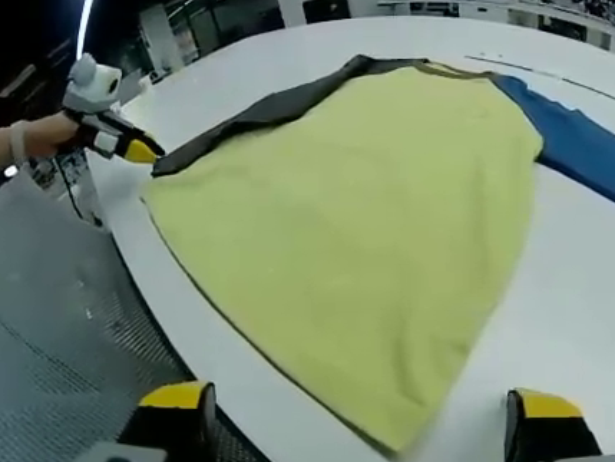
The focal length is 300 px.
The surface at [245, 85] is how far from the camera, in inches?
21.7 in
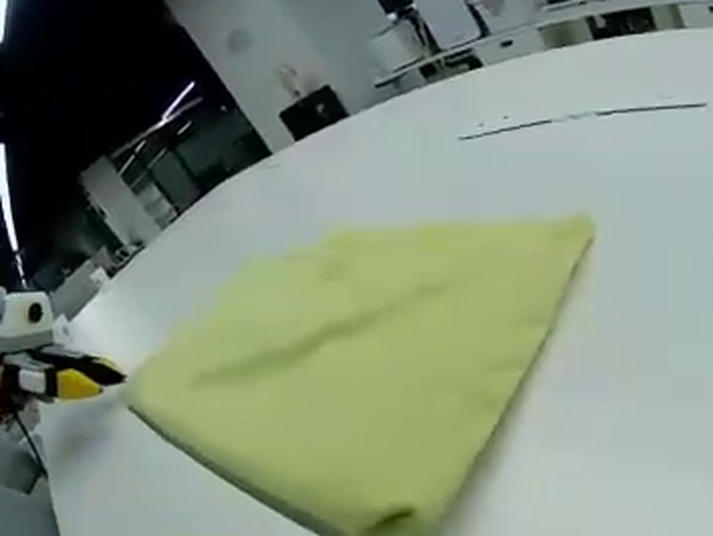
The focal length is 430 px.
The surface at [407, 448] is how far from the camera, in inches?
6.1 in
